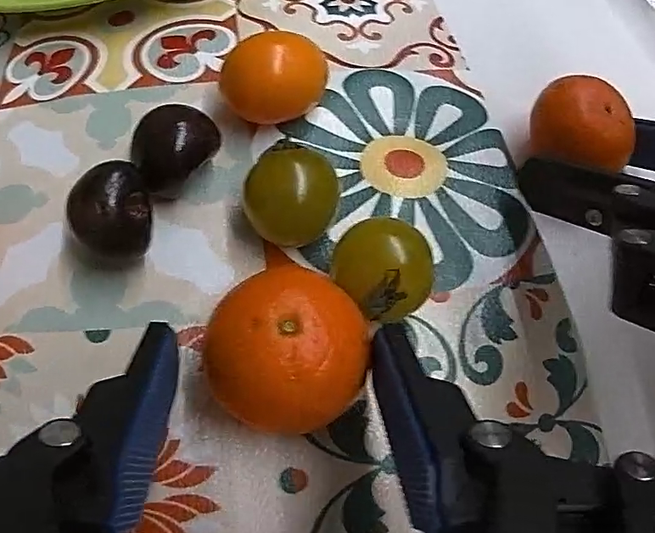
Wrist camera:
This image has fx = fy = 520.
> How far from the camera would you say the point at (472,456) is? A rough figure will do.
3 inches
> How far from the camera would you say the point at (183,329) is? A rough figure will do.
6 inches
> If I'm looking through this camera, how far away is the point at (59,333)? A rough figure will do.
5 inches
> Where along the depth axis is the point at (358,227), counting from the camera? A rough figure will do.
5 inches
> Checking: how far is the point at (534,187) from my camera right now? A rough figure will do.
6 inches
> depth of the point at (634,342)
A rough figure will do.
6 inches
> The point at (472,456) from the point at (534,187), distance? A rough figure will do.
4 inches
